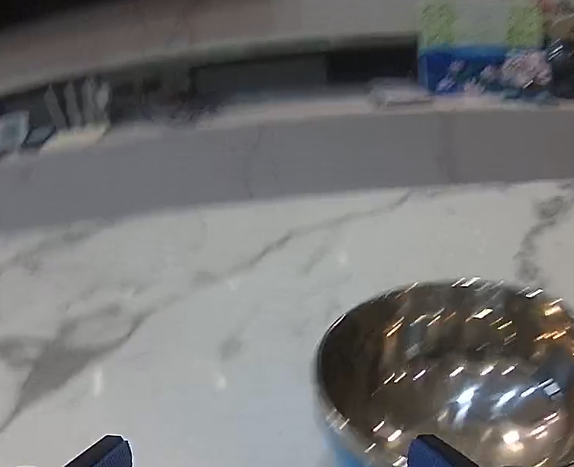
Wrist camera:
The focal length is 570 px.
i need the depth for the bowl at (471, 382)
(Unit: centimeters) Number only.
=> 23.8
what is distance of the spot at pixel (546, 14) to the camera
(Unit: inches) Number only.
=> 61.2
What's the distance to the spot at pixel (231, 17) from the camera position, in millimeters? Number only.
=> 1623
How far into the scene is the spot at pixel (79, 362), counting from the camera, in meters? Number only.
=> 0.367
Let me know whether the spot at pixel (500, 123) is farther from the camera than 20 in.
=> Yes
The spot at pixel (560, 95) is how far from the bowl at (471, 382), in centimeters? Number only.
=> 158.0
